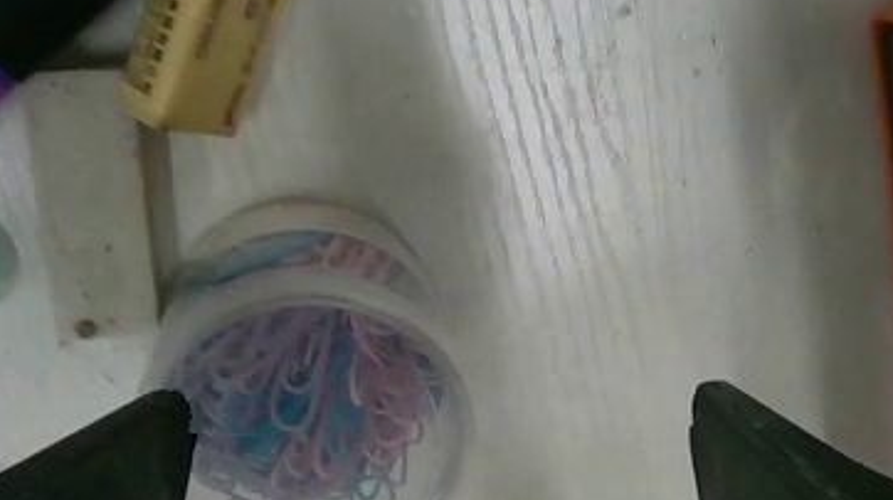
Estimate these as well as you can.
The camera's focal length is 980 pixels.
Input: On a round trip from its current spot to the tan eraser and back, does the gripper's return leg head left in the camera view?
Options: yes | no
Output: no
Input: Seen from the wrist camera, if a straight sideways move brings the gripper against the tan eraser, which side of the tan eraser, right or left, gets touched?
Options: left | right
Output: right
